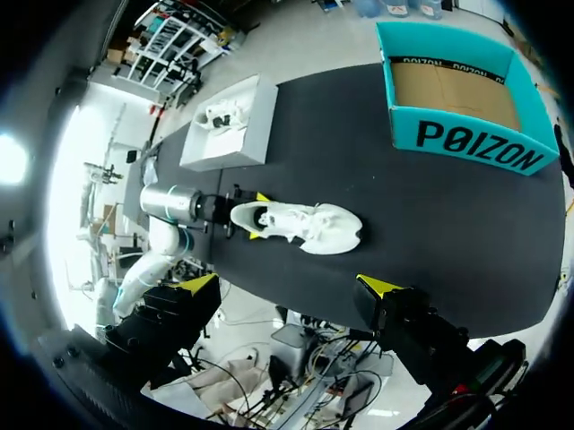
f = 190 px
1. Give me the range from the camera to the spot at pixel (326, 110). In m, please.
0.454 m
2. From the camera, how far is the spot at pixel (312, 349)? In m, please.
0.962 m
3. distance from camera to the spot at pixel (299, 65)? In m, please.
1.504 m
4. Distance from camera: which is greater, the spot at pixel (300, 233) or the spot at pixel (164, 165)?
The spot at pixel (164, 165)
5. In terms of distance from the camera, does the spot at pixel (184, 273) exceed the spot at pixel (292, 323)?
Yes
